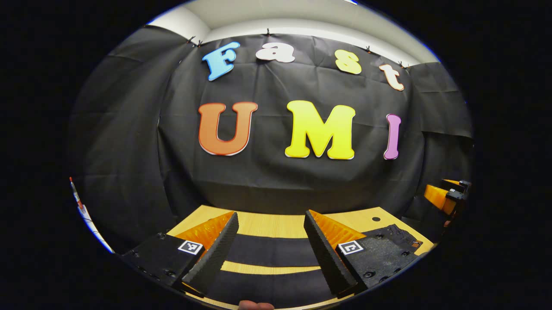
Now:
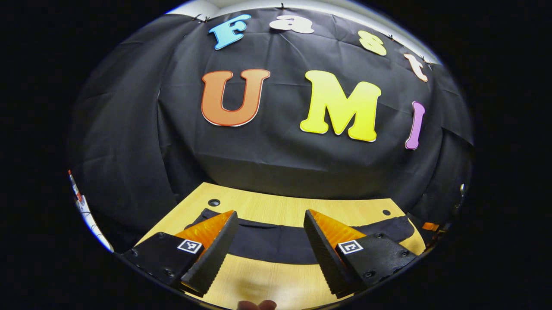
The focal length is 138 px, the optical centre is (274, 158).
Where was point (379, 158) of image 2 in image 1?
[360, 172]
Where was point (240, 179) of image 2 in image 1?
[234, 203]
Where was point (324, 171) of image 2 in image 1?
[311, 189]
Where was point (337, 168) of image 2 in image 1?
[322, 185]
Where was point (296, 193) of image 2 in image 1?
[289, 214]
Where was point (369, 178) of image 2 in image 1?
[354, 190]
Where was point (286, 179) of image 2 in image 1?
[277, 200]
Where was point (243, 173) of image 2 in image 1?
[237, 197]
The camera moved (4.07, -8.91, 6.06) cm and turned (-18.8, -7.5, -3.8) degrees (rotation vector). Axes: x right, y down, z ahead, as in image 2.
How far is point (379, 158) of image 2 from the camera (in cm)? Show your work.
In image 1: (360, 172)
Lens distortion: too large to triangulate
Estimated depth ≈ 51.0 cm
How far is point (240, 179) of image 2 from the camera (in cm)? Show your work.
In image 1: (234, 203)
Lens distortion: too large to triangulate
Estimated depth ≈ 63.1 cm
